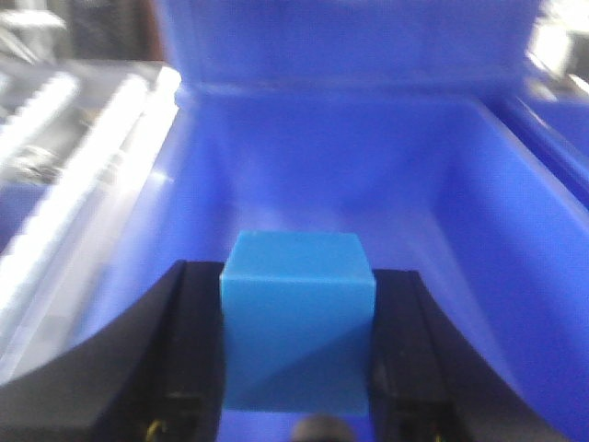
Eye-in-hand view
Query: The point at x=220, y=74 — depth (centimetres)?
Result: around 56.8 centimetres
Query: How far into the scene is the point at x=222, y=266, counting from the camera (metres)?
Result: around 0.109 metres
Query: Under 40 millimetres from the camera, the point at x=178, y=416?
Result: no
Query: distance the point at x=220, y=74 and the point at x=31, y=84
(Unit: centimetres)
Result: around 69.7 centimetres
